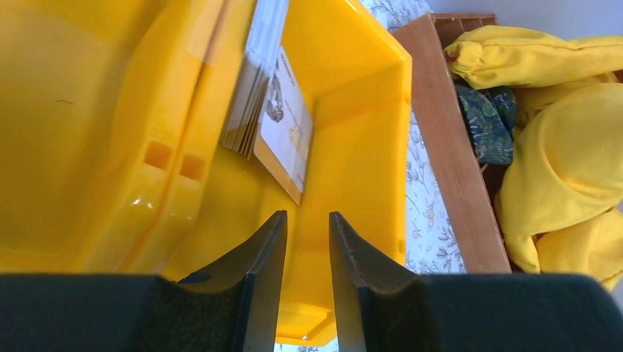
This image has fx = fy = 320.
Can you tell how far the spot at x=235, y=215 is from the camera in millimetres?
184 millimeters.
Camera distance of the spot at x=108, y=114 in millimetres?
149 millimeters.
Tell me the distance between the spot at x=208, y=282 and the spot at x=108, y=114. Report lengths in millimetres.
121 millimeters.
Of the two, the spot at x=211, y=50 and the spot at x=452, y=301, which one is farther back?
The spot at x=211, y=50.
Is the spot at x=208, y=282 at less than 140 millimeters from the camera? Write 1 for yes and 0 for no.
1
